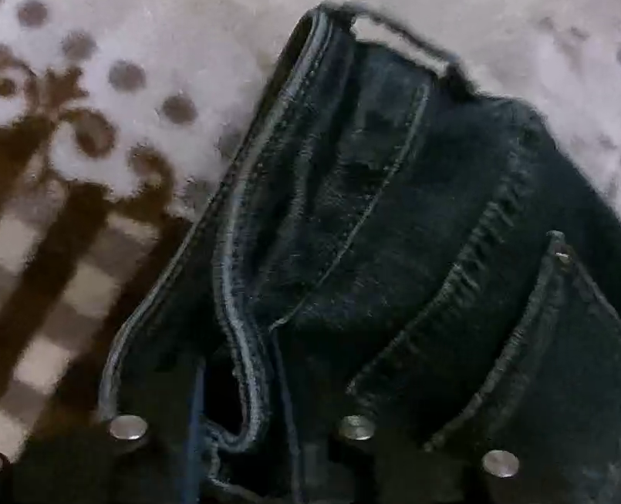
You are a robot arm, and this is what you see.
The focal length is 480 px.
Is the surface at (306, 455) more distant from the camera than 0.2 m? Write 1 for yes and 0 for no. 0
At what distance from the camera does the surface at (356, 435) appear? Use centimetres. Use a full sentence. From the viewpoint of this photo, the surface at (356, 435) is 8.0 cm away.
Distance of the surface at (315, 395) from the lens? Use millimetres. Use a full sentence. The z-distance from the camera to the surface at (315, 395) is 92 mm.
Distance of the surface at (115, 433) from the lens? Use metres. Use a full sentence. In this image, the depth of the surface at (115, 433) is roughly 0.074 m.
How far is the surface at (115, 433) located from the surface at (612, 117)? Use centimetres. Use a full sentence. As the crow flies, the surface at (115, 433) to the surface at (612, 117) is 23.3 cm.
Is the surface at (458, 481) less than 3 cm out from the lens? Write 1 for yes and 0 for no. 0
